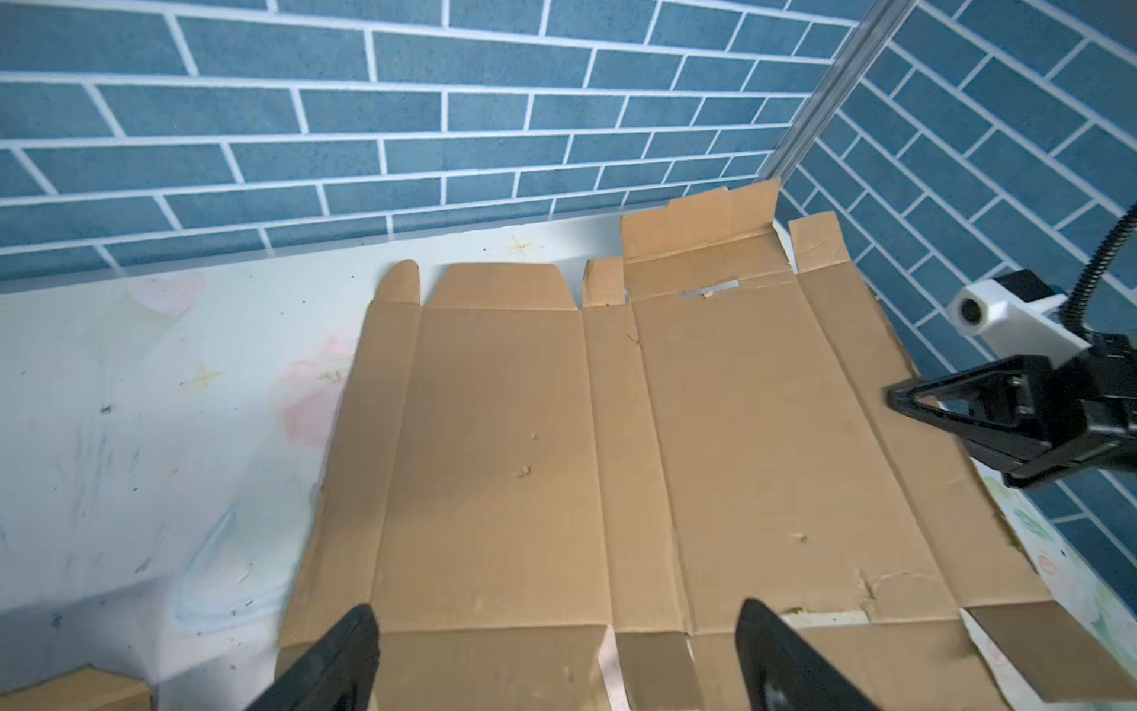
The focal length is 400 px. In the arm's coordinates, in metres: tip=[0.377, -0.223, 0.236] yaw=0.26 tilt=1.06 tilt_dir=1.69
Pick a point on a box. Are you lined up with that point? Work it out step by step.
Box: pixel (617, 465)
Where the gripper would land if lowered vertically: (471, 651)
Error right in the picture ~ 0.102 m
Error up in the picture ~ 0.117 m
Picture right, in the arm's axes = (cos(yaw), sin(yaw)) = (cos(0.26), sin(0.26)) = (0.966, 0.257)
Picture up, in the arm's axes = (-sin(yaw), cos(yaw)) = (-0.257, 0.966)
Move = error right * picture right + error up * picture up = 0.102 * (0.966, 0.257) + 0.117 * (-0.257, 0.966) = (0.068, 0.139) m
New position = tip + move = (0.377, -0.223) + (0.068, 0.139) = (0.445, -0.084) m
Length of the move = sqrt(0.068**2 + 0.139**2) = 0.155 m
Lined up (within 0.02 m)? 0.155 >= 0.02, so no
